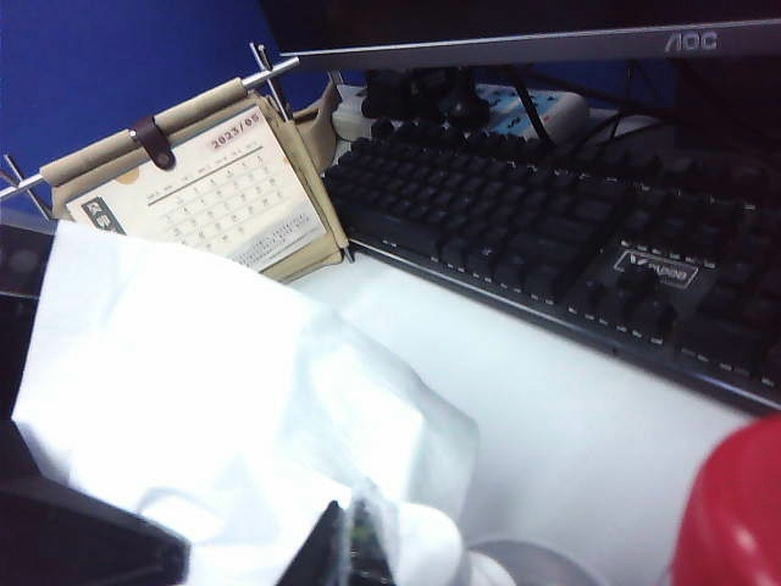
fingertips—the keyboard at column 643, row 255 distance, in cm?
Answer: around 27.4 cm
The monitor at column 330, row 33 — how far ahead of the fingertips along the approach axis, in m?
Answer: around 0.378 m
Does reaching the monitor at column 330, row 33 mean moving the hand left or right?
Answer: left
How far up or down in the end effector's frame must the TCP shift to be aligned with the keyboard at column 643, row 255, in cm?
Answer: 6.7 cm down
